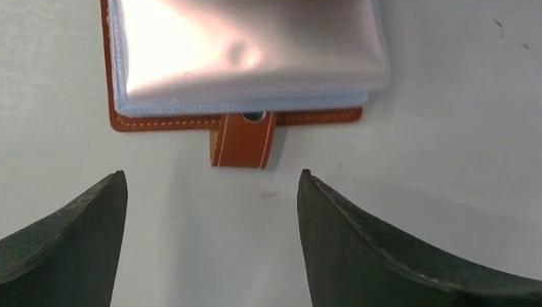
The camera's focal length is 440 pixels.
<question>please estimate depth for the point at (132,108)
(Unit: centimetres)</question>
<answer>Estimated at 16.1 cm.</answer>
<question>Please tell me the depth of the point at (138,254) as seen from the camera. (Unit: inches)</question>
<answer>7.5 in or so.</answer>
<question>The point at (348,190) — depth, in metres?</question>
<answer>Maybe 0.200 m.</answer>
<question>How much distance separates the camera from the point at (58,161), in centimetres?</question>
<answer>It's roughly 17.5 cm from the lens.</answer>
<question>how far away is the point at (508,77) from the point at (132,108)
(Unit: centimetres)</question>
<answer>Somewhere around 15.9 cm.</answer>
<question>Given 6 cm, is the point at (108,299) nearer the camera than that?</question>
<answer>no</answer>
